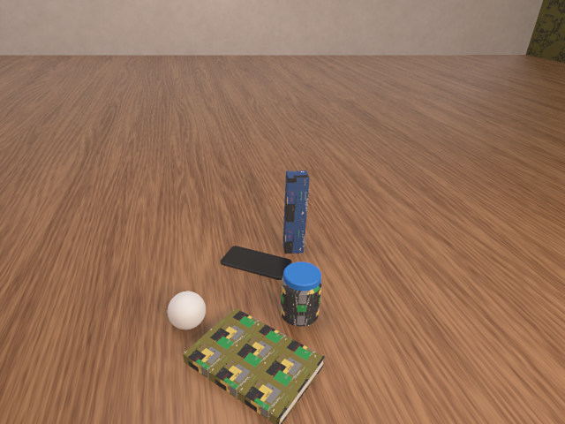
**Question:** Looking at this photo, what's the depth of the book @ (x=255, y=364) in m? Roughly is fine.
**Answer:** 0.63 m

**Question:** How far back from the lens is the ball @ (x=186, y=310) in m? Roughly is fine.
**Answer:** 0.67 m

**Question:** What's the distance between the spot at pixel (x=327, y=323) and the book @ (x=255, y=364) in m? Roughly is fine.
**Answer:** 0.17 m

**Question:** Let me check the distance from the spot at pixel (x=306, y=182) to the spot at pixel (x=279, y=279). Use m. Roughly is fine.
**Answer:** 0.21 m

